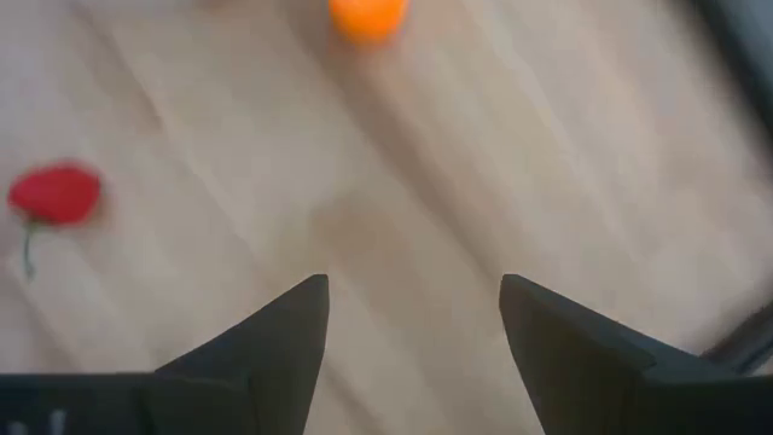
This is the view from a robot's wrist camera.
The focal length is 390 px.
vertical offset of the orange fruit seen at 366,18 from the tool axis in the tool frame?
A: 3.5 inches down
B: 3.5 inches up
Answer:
B: 3.5 inches up
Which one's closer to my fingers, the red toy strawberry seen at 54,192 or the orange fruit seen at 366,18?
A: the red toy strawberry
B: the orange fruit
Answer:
B: the orange fruit
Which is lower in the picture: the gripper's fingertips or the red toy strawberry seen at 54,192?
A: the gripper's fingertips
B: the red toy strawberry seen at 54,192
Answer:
A: the gripper's fingertips
